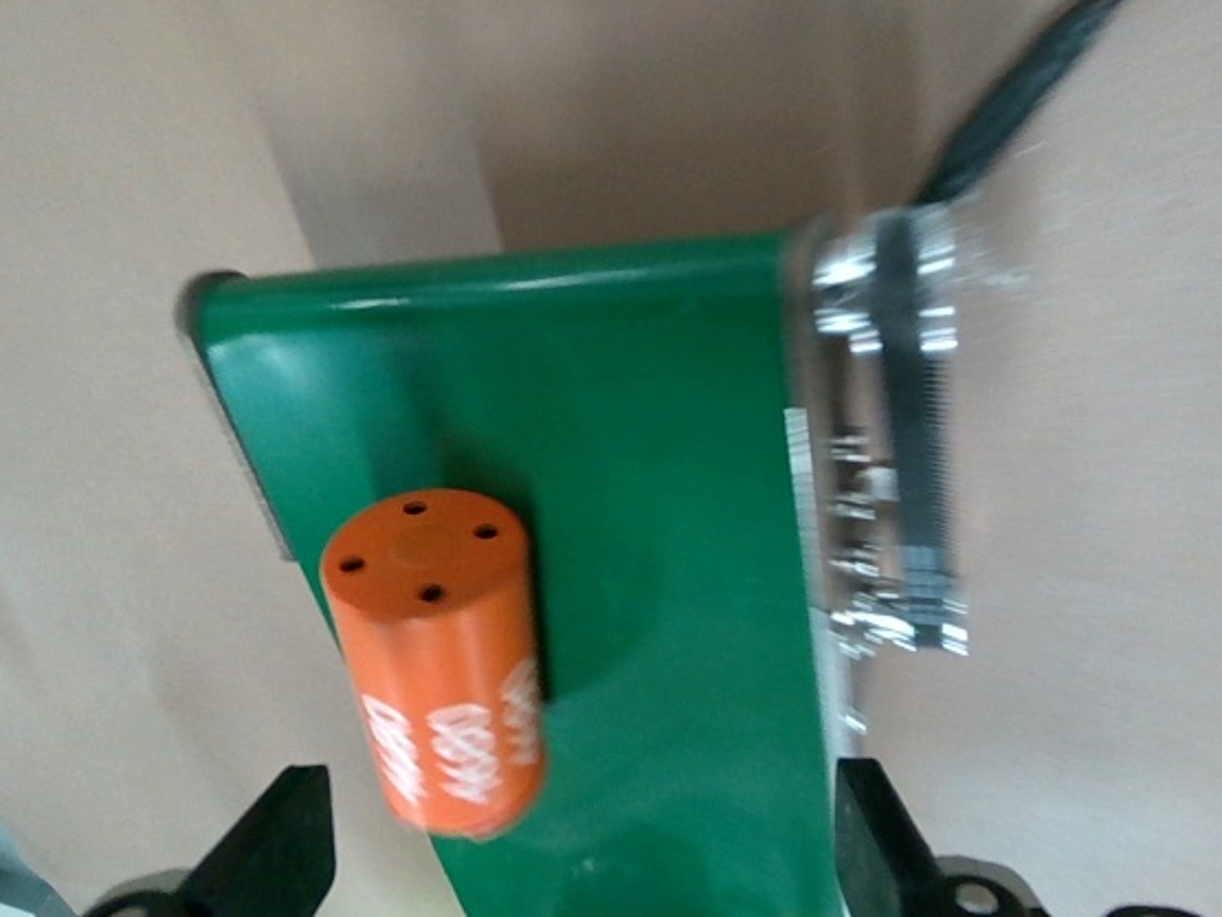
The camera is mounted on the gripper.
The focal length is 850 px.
<question>I'm about to grab the cylinder at 442,658. How wide is it (centimetres)? A rough figure will do.</question>
<answer>4</answer>
<question>Work out how long the cylinder at 442,658 is. In centimetres, please. A rough figure will do.</question>
<answer>9</answer>
